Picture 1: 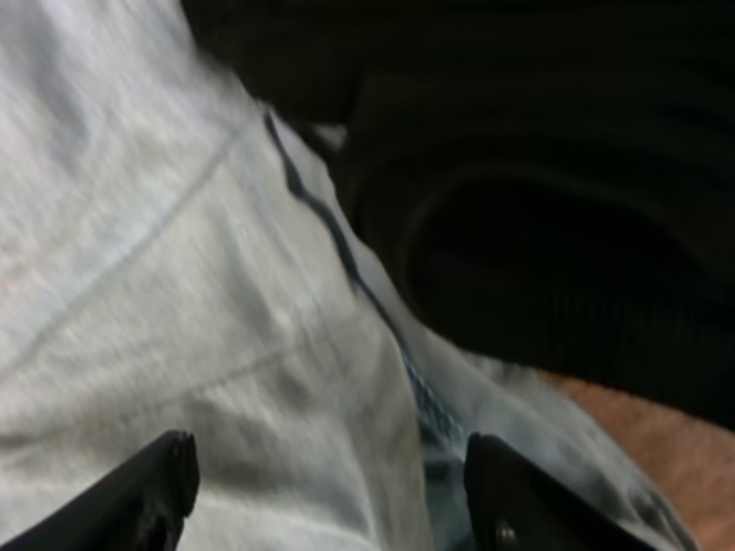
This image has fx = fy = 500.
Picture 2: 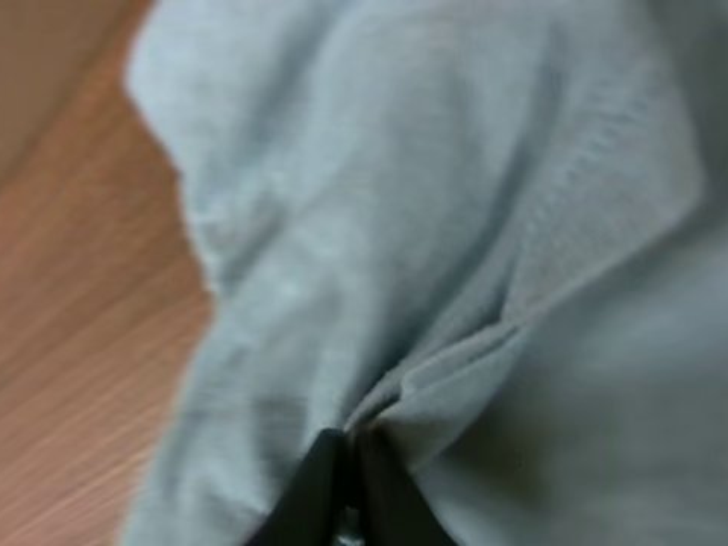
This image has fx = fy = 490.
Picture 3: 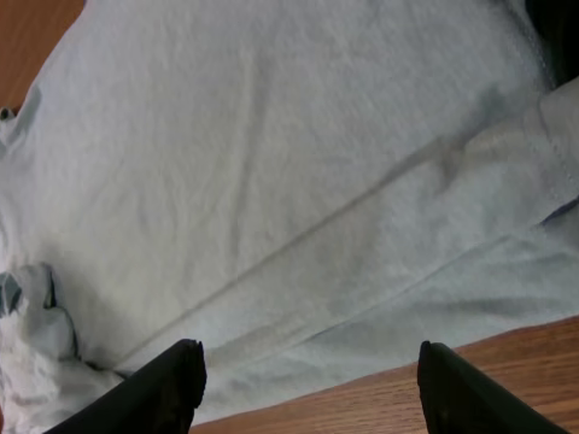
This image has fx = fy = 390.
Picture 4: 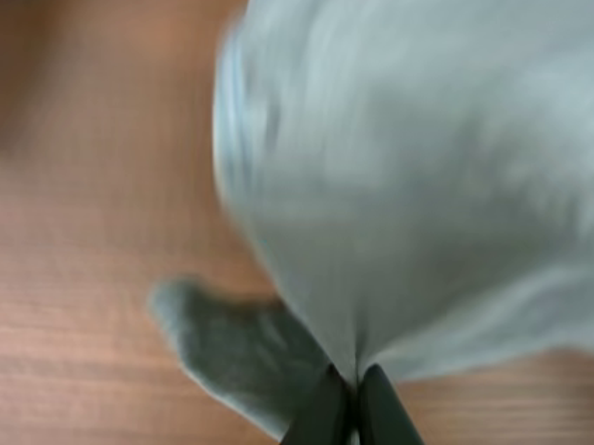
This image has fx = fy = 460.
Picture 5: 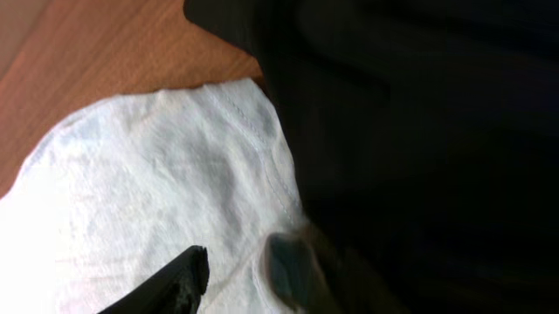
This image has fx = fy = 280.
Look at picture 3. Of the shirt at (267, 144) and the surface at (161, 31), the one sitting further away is the surface at (161, 31).
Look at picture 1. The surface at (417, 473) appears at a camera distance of 12 centimeters.
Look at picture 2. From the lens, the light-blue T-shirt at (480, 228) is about 11 centimeters away.
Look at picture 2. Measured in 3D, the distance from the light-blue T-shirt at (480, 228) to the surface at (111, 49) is 18 centimeters.
